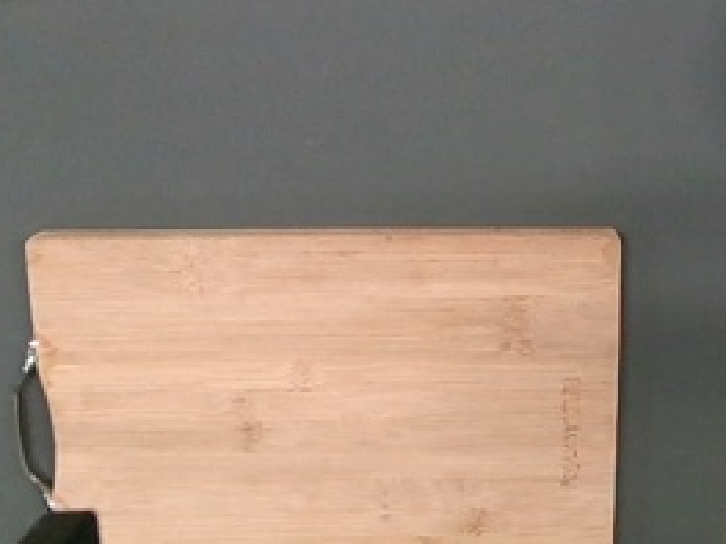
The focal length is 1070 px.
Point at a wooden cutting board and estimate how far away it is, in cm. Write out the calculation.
Pixel: (316, 421)
Edges: (53, 422), (614, 422)
Apparent size = 614 − 53 = 561 px
Real size ≈ 32.4 cm
Depth = focal length × real size / apparent size = 1070 × 32.4 / 561 = 61.8 cm
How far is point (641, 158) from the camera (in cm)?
59.8
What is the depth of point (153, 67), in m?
0.583
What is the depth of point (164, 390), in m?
0.611
